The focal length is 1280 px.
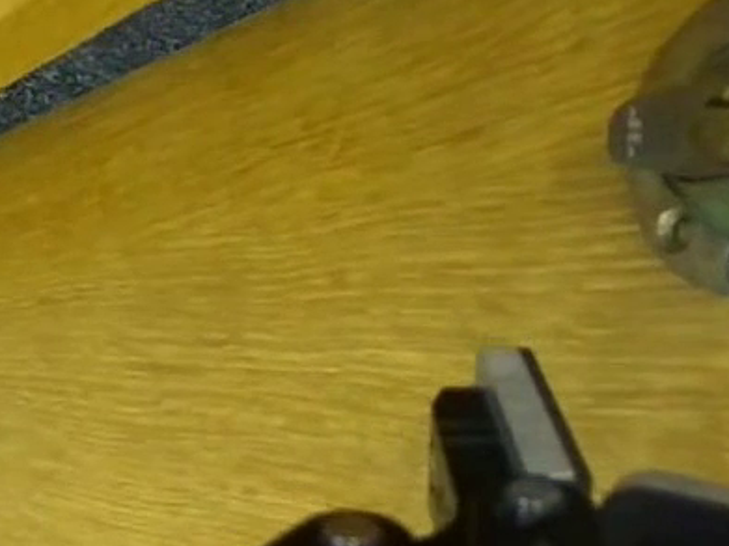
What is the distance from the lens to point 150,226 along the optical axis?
0.397 meters

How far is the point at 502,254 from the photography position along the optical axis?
10.41 inches

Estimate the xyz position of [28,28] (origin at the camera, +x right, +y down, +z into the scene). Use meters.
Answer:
(-0.085, -0.062, 0.319)

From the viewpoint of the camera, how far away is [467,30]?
0.283 m

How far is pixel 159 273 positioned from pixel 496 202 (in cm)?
15.1

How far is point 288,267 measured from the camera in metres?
0.329

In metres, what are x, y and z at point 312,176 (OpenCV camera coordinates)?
(-0.014, -0.025, 0.325)

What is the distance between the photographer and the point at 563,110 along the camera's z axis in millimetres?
255

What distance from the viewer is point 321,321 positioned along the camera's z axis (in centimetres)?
31.4

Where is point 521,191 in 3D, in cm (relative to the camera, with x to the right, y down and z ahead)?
(3.1, -1.7, 26.3)

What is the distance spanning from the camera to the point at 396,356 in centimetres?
28.9

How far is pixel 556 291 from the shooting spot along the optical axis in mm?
251

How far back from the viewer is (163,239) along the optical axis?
0.388 meters
